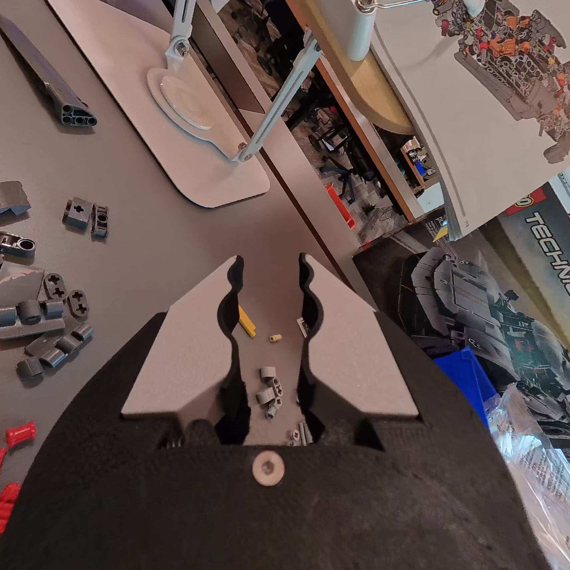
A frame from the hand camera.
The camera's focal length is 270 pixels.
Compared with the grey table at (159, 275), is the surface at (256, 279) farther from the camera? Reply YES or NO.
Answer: YES.
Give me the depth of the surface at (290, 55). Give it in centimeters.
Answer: Approx. 319.9 cm.
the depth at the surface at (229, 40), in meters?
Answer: Approx. 0.482 m.
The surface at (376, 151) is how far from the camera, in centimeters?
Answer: Approx. 148.6 cm.
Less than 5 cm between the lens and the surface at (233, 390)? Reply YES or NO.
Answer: NO.
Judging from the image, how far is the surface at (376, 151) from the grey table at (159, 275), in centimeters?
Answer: Approx. 159.9 cm.
